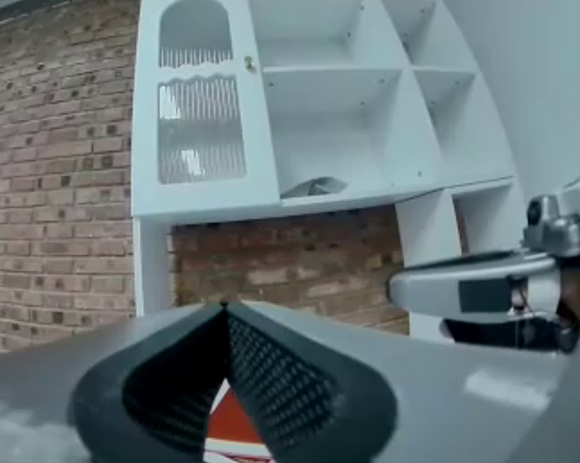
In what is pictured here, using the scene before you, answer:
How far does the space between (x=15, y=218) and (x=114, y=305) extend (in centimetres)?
47.8

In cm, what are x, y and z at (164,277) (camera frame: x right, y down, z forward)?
(-30.3, 12.5, 63.5)

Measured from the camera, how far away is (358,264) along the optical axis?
86.7 centimetres

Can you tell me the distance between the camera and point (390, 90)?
2.261ft

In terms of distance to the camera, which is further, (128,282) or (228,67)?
(128,282)

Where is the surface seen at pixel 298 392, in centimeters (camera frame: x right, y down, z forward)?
(0.4, 4.6, 7.8)

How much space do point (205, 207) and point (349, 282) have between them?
1.772 feet

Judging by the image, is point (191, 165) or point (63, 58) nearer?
point (191, 165)

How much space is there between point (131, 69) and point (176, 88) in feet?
1.57

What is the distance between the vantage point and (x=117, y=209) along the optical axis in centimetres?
71.6

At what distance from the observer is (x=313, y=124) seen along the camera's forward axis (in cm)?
77.4

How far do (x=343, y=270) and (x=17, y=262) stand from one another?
1.06 meters

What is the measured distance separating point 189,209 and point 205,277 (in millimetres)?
349

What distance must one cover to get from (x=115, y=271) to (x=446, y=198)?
0.90 metres

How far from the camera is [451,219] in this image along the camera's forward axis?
2.022ft

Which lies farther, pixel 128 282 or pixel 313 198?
pixel 128 282

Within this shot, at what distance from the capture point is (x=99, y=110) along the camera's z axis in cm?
70.1

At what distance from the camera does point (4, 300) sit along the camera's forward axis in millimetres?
617

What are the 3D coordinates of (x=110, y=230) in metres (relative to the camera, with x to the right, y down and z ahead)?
(-0.534, 0.020, 0.710)

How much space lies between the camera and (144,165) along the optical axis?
0.46 meters

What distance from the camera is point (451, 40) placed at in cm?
69.5
